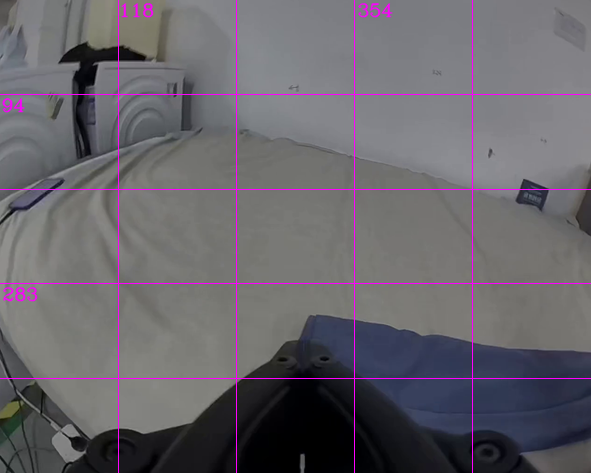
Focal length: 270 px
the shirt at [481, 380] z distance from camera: 199 mm.
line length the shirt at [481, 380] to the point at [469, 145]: 1145 mm.
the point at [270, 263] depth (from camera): 367 mm.
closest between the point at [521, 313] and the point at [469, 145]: The point at [521, 313].
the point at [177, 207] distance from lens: 462 mm.
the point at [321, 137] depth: 1220 mm.
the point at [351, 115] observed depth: 1126 mm.
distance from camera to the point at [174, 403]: 187 mm.
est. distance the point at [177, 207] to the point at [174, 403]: 358 mm.
